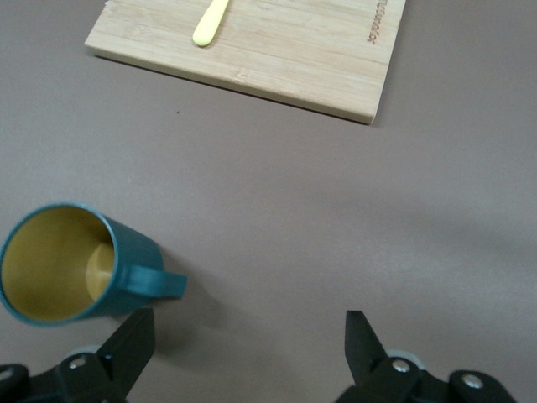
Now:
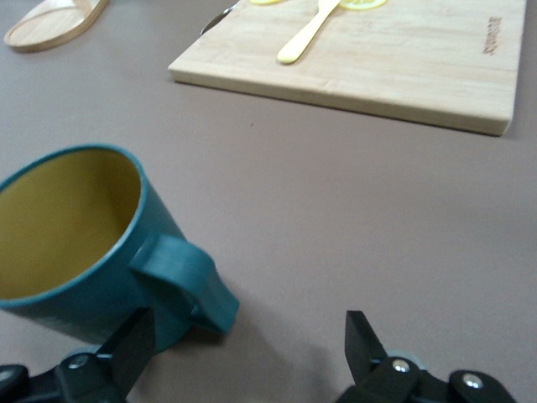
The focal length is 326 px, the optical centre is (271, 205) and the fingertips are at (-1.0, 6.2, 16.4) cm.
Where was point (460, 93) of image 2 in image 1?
[343, 88]
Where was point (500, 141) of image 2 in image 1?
[369, 129]
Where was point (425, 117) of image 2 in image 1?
[316, 108]
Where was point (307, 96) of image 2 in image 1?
[223, 83]
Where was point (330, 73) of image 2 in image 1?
[241, 60]
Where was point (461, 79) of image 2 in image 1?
[347, 71]
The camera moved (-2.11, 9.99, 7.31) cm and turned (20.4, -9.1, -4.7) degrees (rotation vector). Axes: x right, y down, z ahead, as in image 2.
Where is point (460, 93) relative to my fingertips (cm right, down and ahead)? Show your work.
Match in image 1: (343, 88)
Lens distortion: small
With the camera's turn undone = (343, 88) rotated by (-20.4, 9.1, 4.7) degrees = (399, 214)
Parallax in y = 214 - 93 = 121 px
Pixels from centre = 214 - 205 = 9 px
Depth = (focal length * move down - pixels from centre * move ahead) / parallax = (326 * 9.99 - 9 * 7.31) / 121 = (3256.74 - 65.79) / 121 = 3190.95 / 121 = 26.4 cm
Right of the camera ≈ 15.5 cm
Down from the camera ≈ -9.1 cm
Offset = (right, down, depth) - fingertips = (15.5, -9.1, 26.4) - (-1.0, 6.2, 16.4) = (16.5, -15.3, 10.0) cm
Between the fingers? no
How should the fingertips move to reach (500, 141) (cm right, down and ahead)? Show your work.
Match in image 1: (369, 129)
Lens distortion: small
With the camera's turn undone = (369, 129) rotated by (-20.4, 9.1, 4.7) degrees = (429, 257)
Parallax in y = 257 - 141 = 116 px
Pixels from centre = 257 - 205 = 52 px
Depth = (focal length * move down - pixels from centre * move ahead) / parallax = (326 * 9.99 - 52 * 7.31) / 116 = (3256.74 - 380.12) / 116 = 2876.62 / 116 = 24.8 cm
Right of the camera ≈ 17.7 cm
Down from the camera ≈ -4.9 cm
Offset = (right, down, depth) - fingertips = (17.7, -4.9, 24.8) - (-1.0, 6.2, 16.4) = (18.7, -11.1, 8.4) cm
Between the fingers? no
